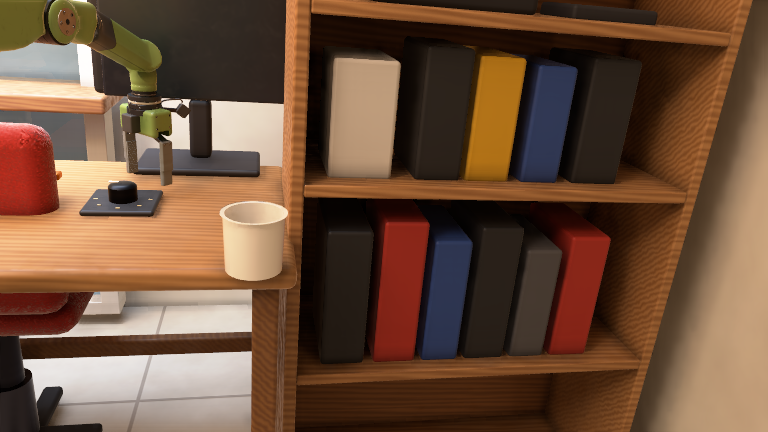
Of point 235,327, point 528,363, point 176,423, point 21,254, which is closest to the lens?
point 21,254

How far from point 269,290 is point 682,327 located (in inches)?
40.75

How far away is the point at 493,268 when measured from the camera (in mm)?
1227

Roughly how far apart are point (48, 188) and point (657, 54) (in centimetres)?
126.2

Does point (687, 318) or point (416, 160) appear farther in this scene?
point (687, 318)

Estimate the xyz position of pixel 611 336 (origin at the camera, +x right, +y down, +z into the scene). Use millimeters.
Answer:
(547, 290, 1439)

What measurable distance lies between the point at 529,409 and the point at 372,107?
114.4 centimetres

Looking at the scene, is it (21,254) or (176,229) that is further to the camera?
(176,229)

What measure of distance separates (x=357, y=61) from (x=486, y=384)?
1.07 meters

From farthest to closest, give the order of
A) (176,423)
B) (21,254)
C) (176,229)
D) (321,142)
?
(176,423)
(321,142)
(176,229)
(21,254)

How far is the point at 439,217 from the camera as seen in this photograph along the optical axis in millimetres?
1311

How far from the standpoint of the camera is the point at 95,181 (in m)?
1.28

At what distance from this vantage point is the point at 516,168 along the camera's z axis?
1.20 meters

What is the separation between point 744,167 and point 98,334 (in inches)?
77.31

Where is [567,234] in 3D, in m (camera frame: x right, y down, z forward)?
(0.388, 0.039, 1.264)

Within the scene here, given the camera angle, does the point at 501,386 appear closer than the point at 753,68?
No

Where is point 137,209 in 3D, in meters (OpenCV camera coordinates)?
(-0.462, -0.012, 1.122)

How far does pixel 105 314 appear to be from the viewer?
2155 millimetres

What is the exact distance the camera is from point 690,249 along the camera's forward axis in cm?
143.3

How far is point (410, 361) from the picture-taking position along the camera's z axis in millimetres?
1271

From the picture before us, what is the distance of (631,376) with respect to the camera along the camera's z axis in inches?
54.50

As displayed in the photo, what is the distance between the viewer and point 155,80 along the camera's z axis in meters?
1.19

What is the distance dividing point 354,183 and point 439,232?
0.791 ft
